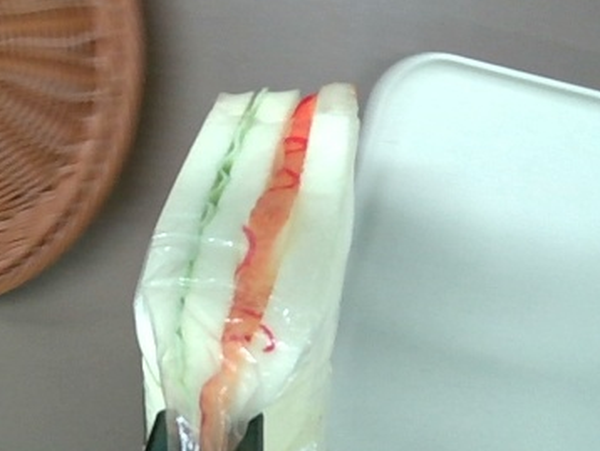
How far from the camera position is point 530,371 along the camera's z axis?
1.250 ft

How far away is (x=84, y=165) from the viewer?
33.2cm

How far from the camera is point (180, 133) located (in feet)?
1.23

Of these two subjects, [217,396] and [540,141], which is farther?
[540,141]

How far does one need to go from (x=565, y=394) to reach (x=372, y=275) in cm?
13.1

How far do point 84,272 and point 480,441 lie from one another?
0.859 ft

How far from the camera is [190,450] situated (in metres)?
0.14

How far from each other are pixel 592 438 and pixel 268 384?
0.989 ft

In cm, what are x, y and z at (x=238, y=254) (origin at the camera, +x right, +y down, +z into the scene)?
(-1.7, 0.8, 17.4)

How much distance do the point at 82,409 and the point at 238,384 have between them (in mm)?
306

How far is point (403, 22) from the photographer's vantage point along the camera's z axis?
351 mm

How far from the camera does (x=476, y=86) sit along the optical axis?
0.35 m

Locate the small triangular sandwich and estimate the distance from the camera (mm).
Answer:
(260, 265), 171 mm

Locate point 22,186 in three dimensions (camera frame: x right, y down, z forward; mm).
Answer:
(-164, -23, 375)

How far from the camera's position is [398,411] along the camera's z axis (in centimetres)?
39.5

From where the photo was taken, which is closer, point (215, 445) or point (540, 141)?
point (215, 445)

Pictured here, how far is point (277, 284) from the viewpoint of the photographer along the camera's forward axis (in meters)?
0.17

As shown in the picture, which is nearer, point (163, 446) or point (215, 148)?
point (163, 446)
